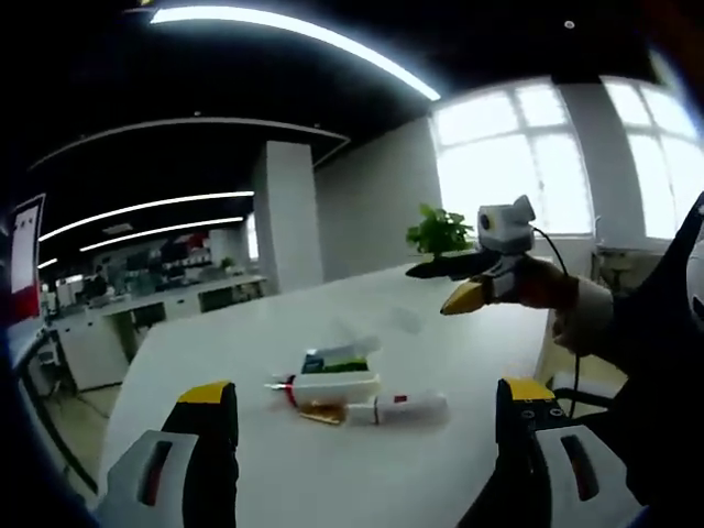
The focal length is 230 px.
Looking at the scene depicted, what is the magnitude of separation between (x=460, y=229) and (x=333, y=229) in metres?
3.101

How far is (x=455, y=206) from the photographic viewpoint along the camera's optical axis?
246.1 centimetres

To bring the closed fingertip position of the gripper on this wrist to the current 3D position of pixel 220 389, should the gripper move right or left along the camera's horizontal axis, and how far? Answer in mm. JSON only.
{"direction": "left", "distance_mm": 64}

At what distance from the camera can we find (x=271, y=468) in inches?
6.81

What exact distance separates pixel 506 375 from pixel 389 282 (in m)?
0.913

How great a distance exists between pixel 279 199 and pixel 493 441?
311.3 cm

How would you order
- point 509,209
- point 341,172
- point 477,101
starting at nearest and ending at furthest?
point 509,209
point 477,101
point 341,172

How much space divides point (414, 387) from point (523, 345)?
0.235 meters

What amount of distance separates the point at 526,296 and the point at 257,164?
3.492 m

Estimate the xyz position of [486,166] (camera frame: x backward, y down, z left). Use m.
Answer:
(-2.085, -1.212, -1.346)

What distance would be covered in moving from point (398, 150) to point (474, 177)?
3.689ft

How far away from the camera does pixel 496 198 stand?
209.8 centimetres

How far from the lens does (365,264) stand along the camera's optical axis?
11.719ft

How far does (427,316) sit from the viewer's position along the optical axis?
61.0 centimetres

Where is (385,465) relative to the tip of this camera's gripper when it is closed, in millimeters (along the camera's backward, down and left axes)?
(-53, 138, -25)

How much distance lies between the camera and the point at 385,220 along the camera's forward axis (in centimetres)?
317.4

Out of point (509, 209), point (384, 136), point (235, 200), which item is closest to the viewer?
point (509, 209)

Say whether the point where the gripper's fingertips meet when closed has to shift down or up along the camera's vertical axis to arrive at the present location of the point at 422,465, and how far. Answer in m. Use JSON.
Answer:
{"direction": "down", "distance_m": 0.135}

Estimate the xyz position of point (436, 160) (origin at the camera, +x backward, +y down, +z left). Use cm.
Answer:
(-246.0, -141.5, -87.4)

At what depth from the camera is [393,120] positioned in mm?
2704

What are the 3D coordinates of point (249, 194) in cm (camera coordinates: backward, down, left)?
(-455.4, -187.4, 256.6)

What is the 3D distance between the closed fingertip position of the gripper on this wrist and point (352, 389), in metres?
0.180

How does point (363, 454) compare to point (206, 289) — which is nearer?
point (363, 454)

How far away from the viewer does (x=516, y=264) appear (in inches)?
9.13

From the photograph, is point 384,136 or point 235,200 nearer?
point 384,136

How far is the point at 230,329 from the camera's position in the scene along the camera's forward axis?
0.658 metres

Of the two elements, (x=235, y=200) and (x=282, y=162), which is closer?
(x=282, y=162)
